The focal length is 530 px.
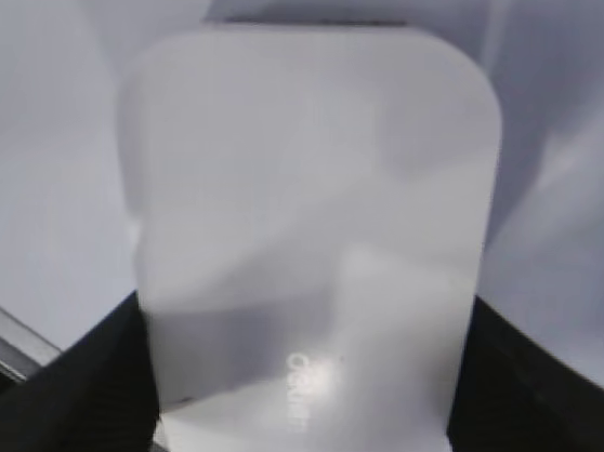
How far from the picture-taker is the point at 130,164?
0.284ft

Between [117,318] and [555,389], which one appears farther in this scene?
[117,318]

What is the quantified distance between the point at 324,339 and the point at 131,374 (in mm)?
35

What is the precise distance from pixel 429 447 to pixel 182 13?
100 millimetres

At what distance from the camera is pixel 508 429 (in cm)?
8.6

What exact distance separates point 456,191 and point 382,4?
0.04 metres

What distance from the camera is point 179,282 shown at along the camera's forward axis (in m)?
0.10

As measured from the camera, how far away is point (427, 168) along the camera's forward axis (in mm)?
83

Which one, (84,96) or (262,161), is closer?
(262,161)

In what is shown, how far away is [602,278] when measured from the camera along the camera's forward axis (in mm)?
121

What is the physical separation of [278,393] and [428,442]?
3.2 centimetres

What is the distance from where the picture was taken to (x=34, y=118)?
0.416ft

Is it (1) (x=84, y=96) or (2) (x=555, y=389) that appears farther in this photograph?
(1) (x=84, y=96)

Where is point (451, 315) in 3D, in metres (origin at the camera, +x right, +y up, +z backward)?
(0.026, -0.016, -0.095)

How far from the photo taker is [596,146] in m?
0.10

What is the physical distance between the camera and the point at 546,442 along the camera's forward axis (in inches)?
2.95

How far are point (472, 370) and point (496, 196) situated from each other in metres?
0.04

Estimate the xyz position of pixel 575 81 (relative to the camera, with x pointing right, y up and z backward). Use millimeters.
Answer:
(50, 27, -97)

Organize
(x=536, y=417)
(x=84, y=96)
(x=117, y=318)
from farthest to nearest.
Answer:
(x=84, y=96) → (x=117, y=318) → (x=536, y=417)

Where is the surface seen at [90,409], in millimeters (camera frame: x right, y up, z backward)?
(-31, -27, -79)

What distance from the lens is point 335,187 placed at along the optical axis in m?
0.09

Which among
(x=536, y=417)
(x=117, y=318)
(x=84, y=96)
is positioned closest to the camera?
(x=536, y=417)

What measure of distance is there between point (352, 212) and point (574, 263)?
0.208 ft
